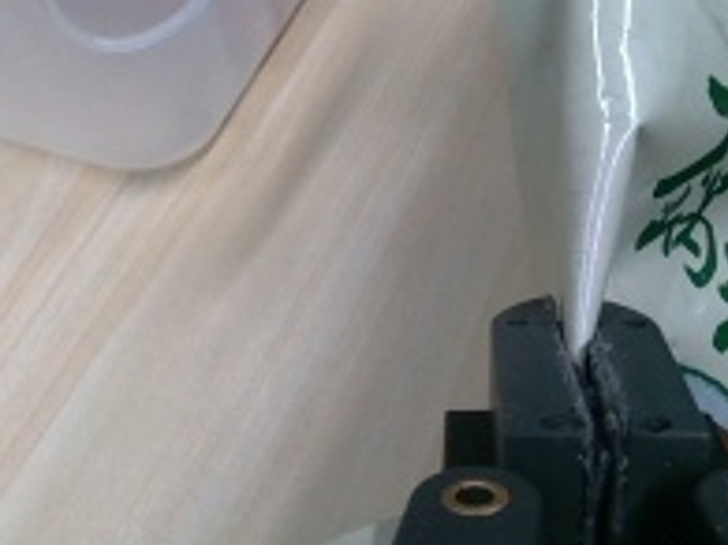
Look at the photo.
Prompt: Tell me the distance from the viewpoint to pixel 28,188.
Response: About 23.1 cm.

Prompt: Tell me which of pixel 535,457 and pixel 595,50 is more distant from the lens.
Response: Pixel 595,50.

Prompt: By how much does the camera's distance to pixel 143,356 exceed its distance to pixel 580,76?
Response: About 10.0 cm.

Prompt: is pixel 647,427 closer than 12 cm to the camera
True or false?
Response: True.

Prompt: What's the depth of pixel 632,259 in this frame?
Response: About 11.6 cm.

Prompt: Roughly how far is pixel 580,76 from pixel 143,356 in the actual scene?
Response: About 13.5 cm.

